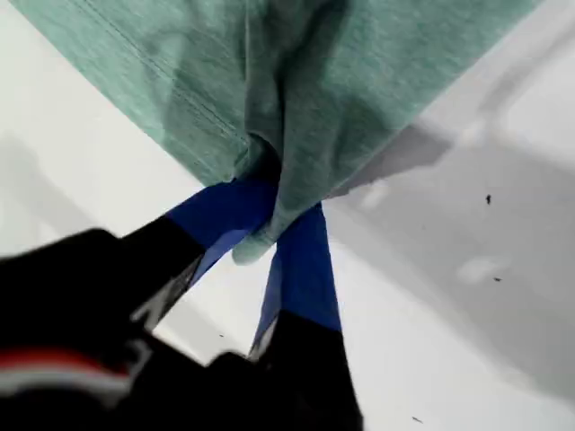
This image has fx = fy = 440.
Tell me how much more distant the point at (65, 203) is than the point at (398, 243). Reply in plain English.
=> Behind the point at (398, 243), at a greater camera distance, sits the point at (65, 203), by 8 cm.
the depth at the point at (474, 324)? Reply in plain English.
=> Seen from the camera, the point at (474, 324) lies at a depth of 15 cm.
Tell me the distance from the viewpoint to the point at (468, 234). Reply in plain English.
=> From where the picture was taken, the point at (468, 234) is about 13 cm away.
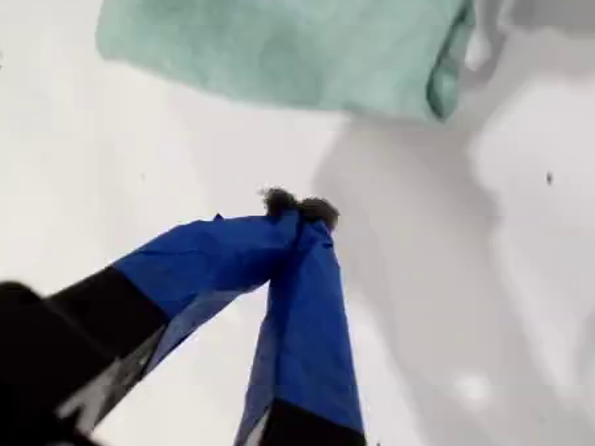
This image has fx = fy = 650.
the depth at the point at (394, 357)? Reply in plain English.
=> Seen from the camera, the point at (394, 357) lies at a depth of 27 cm.
Tell me the distance from the viewpoint to the point at (494, 1). Reply in plain English.
=> From where the picture was taken, the point at (494, 1) is about 24 cm away.
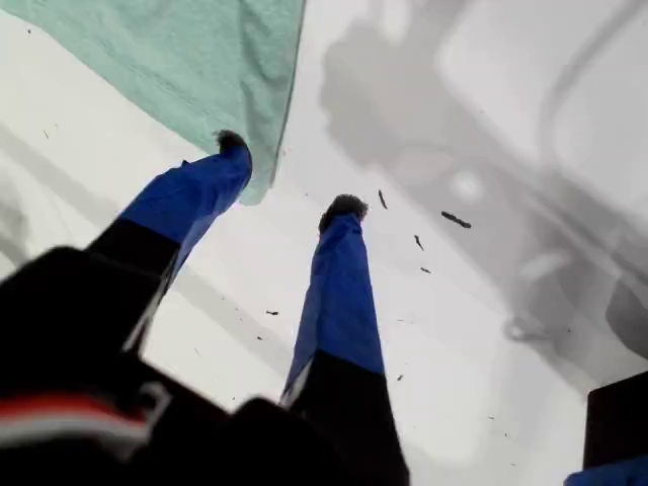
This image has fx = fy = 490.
the depth at the point at (454, 362)? Reply in plain English.
=> Seen from the camera, the point at (454, 362) lies at a depth of 28 cm.
Tell me the distance from the viewpoint to the point at (20, 72). Reply in plain English.
=> From where the picture was taken, the point at (20, 72) is about 40 cm away.
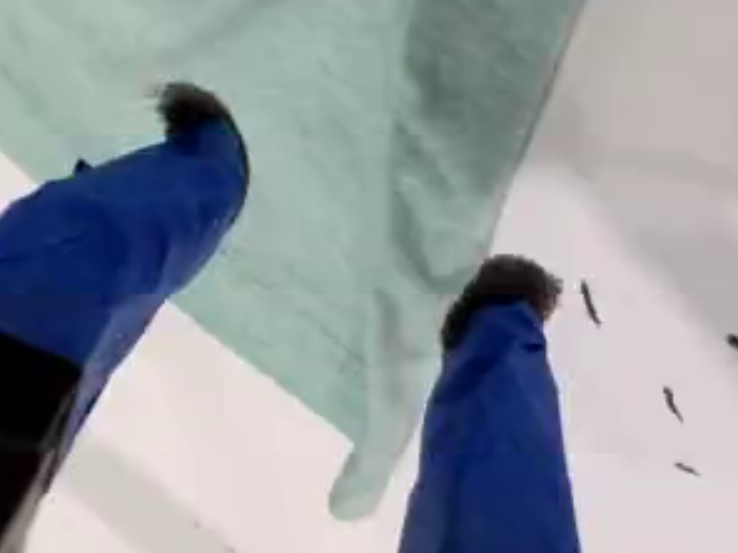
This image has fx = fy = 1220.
the depth at the point at (370, 484)? Reply in plain English.
=> Seen from the camera, the point at (370, 484) lies at a depth of 33 cm.
Tell me the distance from the viewpoint to the point at (173, 539). Reply in plain English.
=> From where the picture was taken, the point at (173, 539) is about 39 cm away.
